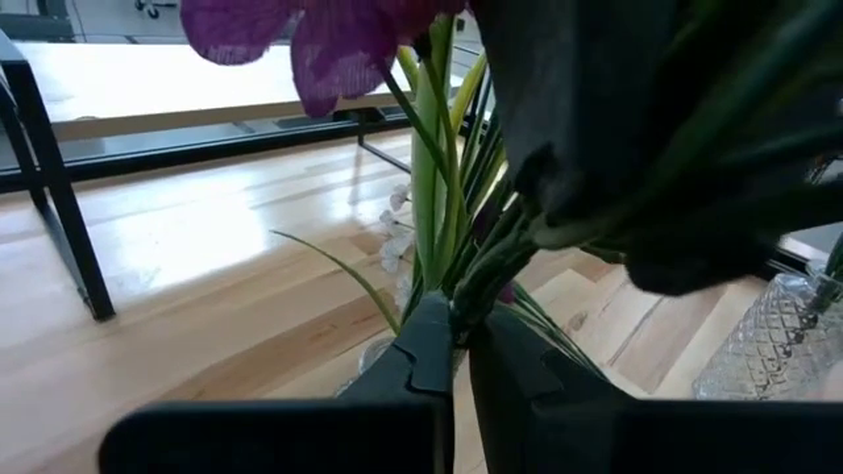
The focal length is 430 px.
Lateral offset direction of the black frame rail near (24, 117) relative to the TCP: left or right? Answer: left
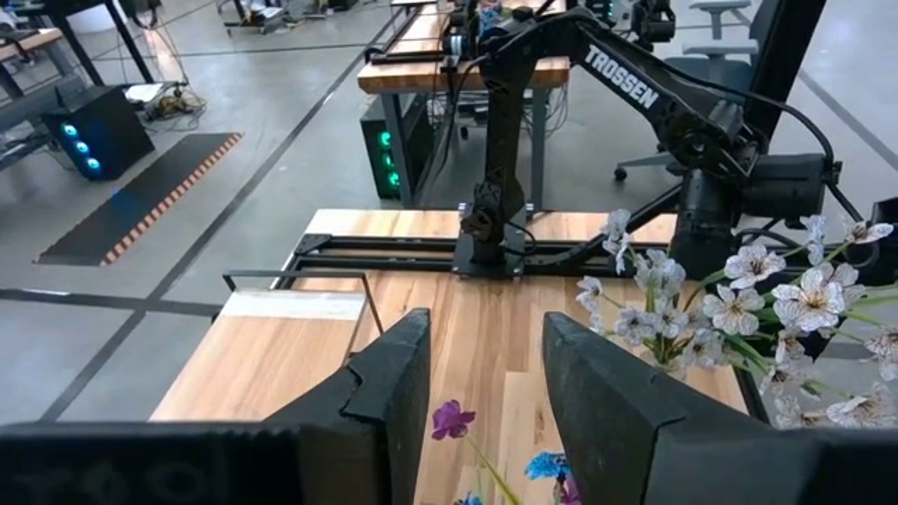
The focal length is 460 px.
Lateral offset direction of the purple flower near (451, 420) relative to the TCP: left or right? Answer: left
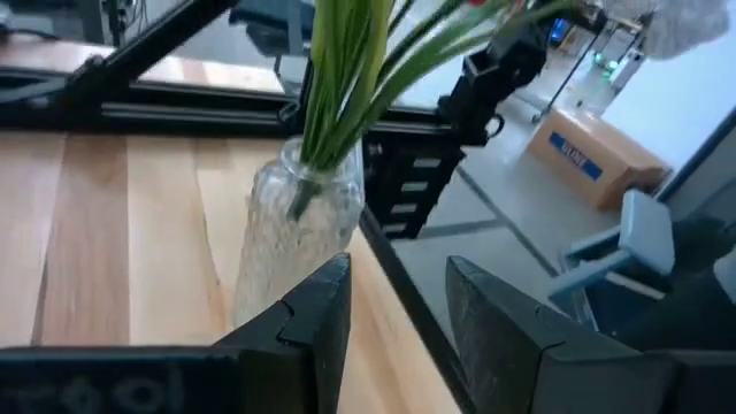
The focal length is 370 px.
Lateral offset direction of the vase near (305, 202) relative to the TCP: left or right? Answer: left
